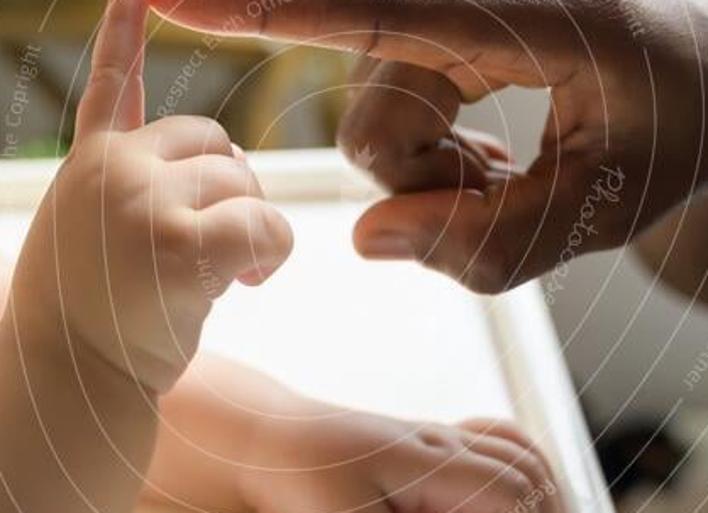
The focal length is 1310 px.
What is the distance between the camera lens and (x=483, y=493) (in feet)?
1.12

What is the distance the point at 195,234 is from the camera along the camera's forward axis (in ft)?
0.95

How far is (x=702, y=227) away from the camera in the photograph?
350 millimetres

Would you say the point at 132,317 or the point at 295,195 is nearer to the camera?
the point at 132,317

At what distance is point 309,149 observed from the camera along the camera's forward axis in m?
0.35

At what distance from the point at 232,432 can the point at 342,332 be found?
0.05 m

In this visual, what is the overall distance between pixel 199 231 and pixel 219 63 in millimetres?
52

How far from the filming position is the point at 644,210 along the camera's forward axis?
34 cm

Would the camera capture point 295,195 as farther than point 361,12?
Yes

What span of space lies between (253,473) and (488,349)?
0.08 meters

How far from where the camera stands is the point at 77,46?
324 mm

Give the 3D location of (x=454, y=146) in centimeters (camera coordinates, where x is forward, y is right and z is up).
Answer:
(32, 2, 3)

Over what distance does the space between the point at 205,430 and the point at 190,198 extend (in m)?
0.07

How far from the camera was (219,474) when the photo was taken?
1.10 ft

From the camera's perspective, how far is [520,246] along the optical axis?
33 centimetres

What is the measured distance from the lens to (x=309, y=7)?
28 cm

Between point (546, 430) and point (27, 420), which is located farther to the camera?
point (546, 430)

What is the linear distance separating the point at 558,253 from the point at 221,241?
9 centimetres

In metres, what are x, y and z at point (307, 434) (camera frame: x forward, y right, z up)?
(0.35, -0.01, -0.05)

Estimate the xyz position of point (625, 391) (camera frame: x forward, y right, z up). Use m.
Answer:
(0.36, 0.07, -0.04)

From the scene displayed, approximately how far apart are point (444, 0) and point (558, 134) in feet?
0.16
